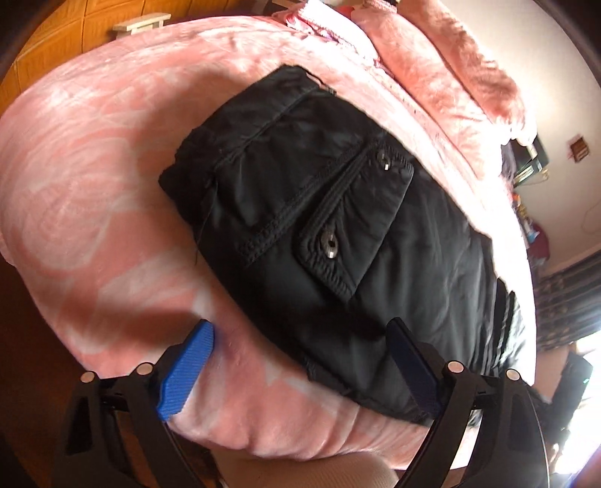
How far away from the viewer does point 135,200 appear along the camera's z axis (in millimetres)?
106

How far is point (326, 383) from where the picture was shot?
4.47 inches

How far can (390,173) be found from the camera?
5.63 inches

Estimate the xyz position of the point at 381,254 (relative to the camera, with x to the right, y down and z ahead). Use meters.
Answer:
(0.045, 0.000, 0.125)

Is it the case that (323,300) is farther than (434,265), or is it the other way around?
(434,265)

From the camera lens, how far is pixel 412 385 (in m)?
0.079

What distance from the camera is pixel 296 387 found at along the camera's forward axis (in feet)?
0.378

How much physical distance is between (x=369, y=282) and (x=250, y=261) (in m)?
0.062

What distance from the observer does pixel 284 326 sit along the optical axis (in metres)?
0.106

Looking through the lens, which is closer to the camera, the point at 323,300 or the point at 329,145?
the point at 323,300

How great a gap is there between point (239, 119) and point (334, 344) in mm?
133

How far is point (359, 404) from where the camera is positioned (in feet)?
0.409

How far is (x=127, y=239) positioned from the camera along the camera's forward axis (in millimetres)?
98

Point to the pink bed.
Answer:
(94,187)

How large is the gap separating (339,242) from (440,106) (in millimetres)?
618

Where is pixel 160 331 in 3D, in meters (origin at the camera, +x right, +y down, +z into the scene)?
(-0.069, 0.038, 0.095)

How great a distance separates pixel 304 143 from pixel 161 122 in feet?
0.366
